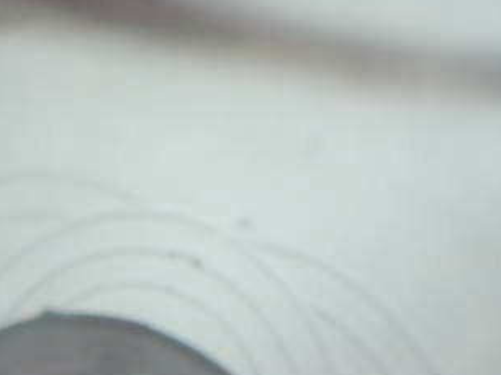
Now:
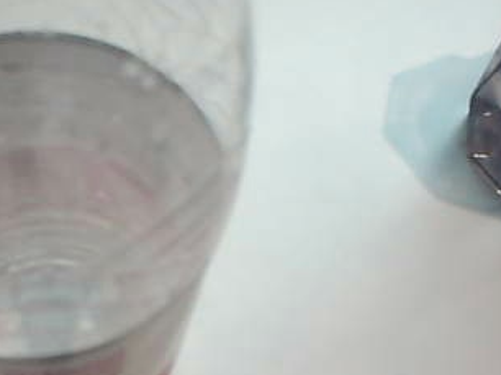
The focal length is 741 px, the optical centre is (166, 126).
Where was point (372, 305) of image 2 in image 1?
out of view
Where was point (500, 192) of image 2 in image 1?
out of view
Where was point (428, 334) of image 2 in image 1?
out of view
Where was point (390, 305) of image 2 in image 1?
out of view
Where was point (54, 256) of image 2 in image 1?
out of view
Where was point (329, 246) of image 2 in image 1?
out of view
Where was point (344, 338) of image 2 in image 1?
out of view
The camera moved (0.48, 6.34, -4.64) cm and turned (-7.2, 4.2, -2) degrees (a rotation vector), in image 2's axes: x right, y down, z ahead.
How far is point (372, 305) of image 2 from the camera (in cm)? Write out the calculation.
Match in image 1: out of view, so can't triangulate
Estimated depth ≈ 25.3 cm
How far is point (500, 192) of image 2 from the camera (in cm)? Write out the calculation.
Match in image 1: out of view, so can't triangulate
Estimated depth ≈ 28.2 cm
